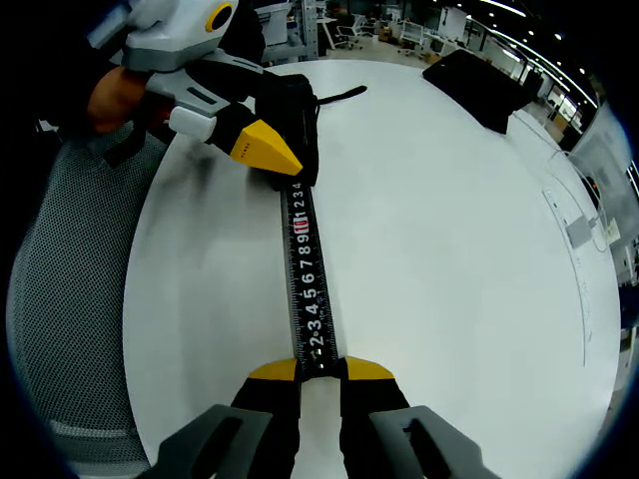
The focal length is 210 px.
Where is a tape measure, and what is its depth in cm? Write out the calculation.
Pixel: (310, 303)
Edges: (288, 283), (326, 278)
Apparent size = sqrt((326 - 288)^2 + (283 - 278)^2) = 38 px
Actual size: about 2.2 cm
Distance = focal length * actual size / apparent size = 210 * 2.2 / 38 = 12.2 cm
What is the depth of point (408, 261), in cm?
14.7
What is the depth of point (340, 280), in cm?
14.4
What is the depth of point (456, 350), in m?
0.12
